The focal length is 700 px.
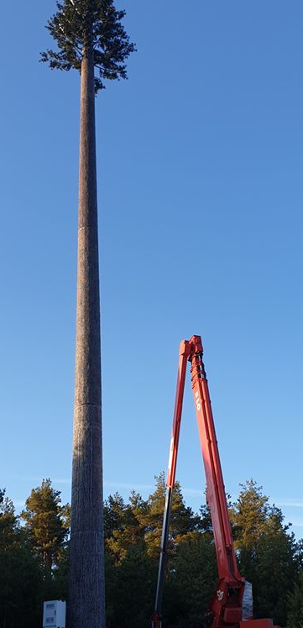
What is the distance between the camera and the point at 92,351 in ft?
82.4

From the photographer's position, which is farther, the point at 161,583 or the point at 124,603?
the point at 124,603

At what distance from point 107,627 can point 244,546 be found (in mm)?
14253

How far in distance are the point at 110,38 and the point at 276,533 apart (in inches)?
1114

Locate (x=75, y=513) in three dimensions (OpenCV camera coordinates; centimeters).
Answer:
(-251, 663, 2285)

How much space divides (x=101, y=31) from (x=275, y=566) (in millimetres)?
26909

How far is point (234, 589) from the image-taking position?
63.5 feet

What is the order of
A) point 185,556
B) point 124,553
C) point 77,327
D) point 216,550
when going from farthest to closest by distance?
point 124,553 > point 185,556 > point 77,327 > point 216,550

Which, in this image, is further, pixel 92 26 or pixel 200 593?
pixel 92 26

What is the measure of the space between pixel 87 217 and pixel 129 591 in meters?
15.3

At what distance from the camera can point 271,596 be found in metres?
28.3

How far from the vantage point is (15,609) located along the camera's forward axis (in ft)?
86.8

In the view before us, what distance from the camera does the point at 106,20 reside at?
116 ft

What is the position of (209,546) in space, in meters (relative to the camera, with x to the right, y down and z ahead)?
(2.73, 11.00, 32.43)

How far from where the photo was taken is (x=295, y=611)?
14.2 m

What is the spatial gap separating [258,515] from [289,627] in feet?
118

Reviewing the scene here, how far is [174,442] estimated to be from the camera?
2260 cm

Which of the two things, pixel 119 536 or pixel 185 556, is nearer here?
pixel 185 556

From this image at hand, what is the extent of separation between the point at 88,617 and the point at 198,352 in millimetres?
9044

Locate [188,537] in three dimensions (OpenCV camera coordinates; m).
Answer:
(2.40, 14.53, 44.62)

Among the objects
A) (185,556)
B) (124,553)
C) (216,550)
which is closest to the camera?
(216,550)

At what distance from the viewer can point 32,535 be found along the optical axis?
49958 millimetres

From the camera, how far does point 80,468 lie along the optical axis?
23294mm
